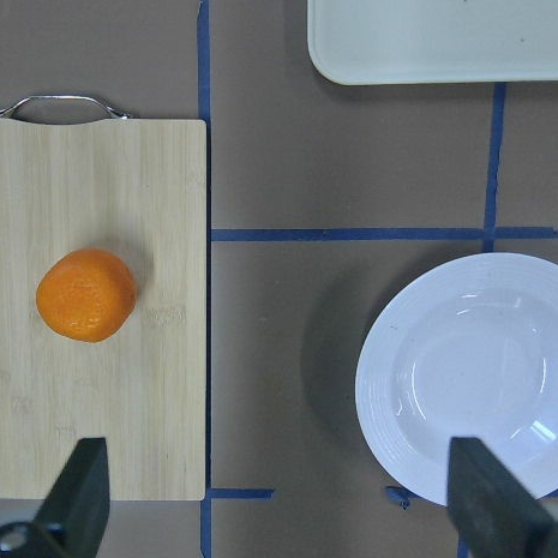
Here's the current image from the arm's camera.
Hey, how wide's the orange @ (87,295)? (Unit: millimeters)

It's about 77 mm across.

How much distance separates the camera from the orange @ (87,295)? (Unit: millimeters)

Roughly 409 mm from the viewpoint.

